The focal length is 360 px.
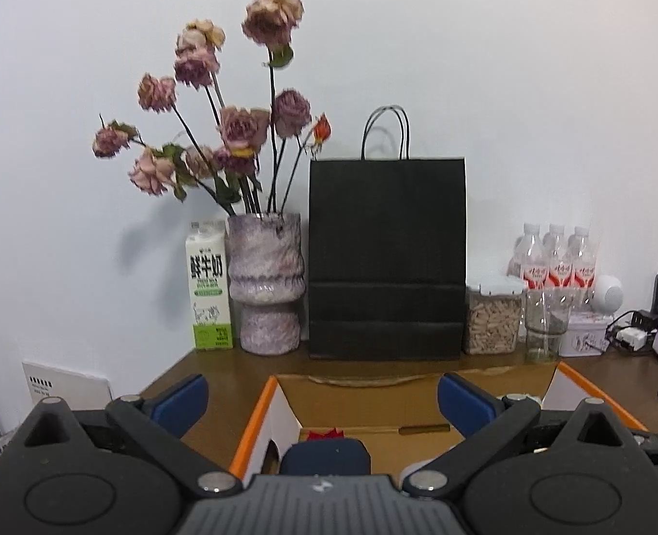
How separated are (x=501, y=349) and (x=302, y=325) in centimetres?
36.4

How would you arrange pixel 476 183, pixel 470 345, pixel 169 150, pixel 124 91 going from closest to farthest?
pixel 169 150
pixel 470 345
pixel 476 183
pixel 124 91

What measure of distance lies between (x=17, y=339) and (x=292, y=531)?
4.294ft

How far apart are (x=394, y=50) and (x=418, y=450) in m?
0.68

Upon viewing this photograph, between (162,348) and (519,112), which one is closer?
(519,112)

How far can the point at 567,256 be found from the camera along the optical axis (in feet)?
1.99

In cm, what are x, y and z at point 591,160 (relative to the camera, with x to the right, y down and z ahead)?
(55.3, -23.4, 59.2)

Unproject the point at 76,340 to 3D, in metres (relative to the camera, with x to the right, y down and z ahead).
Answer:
(-0.695, 0.190, 0.802)

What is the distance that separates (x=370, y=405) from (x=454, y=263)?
28.6 cm

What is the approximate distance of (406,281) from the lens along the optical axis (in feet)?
1.87

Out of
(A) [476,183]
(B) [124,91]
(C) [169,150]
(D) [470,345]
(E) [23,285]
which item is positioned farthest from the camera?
(E) [23,285]

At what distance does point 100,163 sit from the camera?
28.53 inches

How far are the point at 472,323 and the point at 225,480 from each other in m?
0.58

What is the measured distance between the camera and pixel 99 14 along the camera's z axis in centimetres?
66.8

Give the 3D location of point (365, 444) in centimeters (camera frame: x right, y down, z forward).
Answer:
(3.9, 18.4, 34.6)

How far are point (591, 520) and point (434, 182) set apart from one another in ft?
1.80

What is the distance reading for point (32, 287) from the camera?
804mm

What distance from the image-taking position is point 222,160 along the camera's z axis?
0.48m

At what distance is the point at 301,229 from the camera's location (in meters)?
0.66

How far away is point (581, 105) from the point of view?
57.6 cm

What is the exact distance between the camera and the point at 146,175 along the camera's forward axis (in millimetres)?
471

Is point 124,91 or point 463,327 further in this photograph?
point 124,91

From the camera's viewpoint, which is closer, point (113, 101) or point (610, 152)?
point (610, 152)
